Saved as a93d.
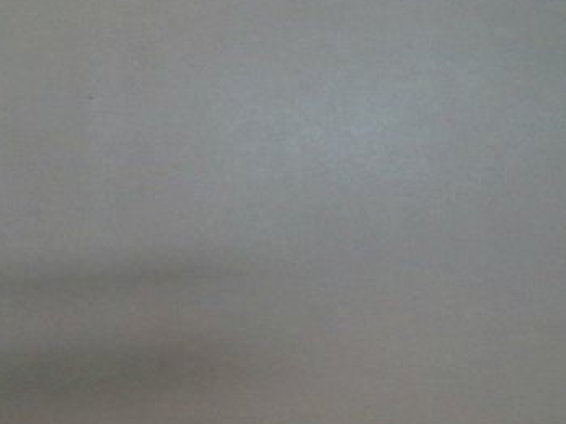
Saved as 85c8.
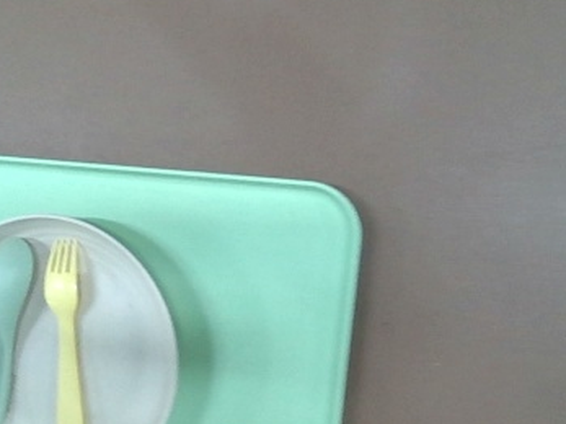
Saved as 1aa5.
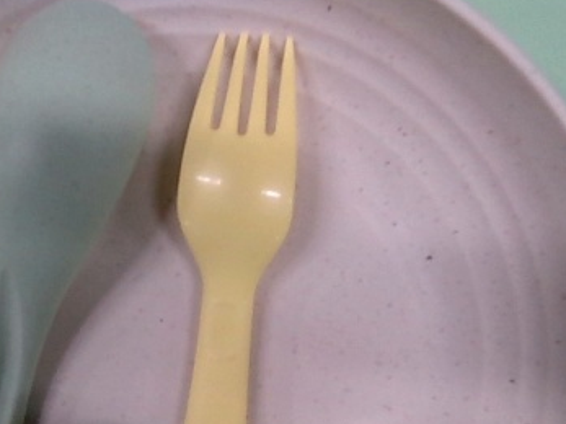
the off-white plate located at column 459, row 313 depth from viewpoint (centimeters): 15.4
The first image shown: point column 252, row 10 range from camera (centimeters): 61.3
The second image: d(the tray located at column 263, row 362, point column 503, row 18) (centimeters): 26.2
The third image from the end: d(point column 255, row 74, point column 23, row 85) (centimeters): 22.1
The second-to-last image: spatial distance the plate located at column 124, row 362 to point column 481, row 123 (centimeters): 28.5
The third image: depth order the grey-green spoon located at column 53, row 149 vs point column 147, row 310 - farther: point column 147, row 310
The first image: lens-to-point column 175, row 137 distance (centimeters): 61.3
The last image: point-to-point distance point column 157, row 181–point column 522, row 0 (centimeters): 9.5
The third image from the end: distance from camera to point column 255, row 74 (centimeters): 61.6
